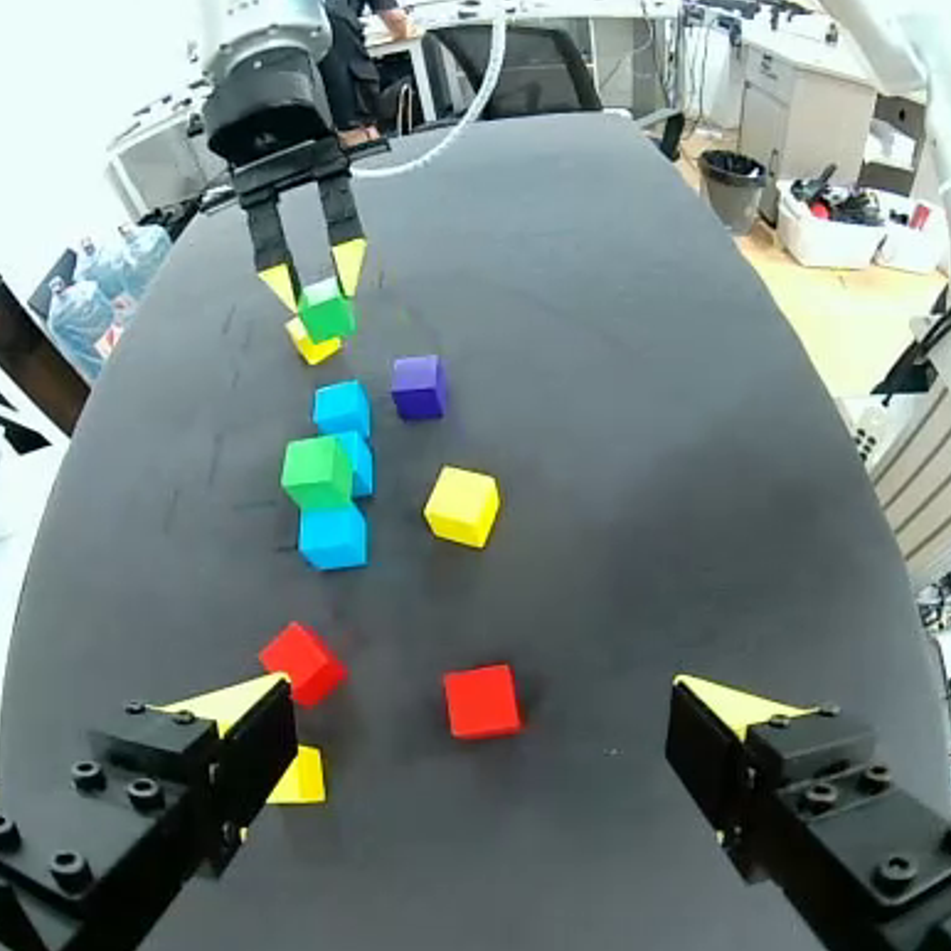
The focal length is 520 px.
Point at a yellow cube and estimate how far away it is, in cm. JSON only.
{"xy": [464, 506], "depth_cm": 27.7}
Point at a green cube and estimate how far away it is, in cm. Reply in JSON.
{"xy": [316, 471], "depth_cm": 26.6}
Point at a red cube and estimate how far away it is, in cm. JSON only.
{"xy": [481, 698], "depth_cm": 22.5}
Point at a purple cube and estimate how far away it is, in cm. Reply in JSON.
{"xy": [420, 373], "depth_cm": 33.2}
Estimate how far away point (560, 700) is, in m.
0.245
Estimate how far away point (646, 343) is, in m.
0.361
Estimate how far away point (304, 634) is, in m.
0.253
